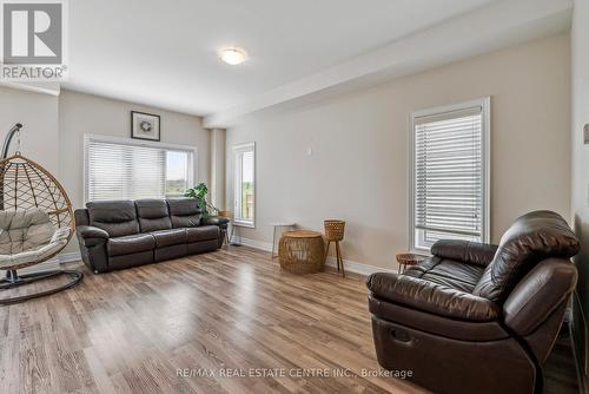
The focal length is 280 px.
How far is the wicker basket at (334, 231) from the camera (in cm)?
372.7
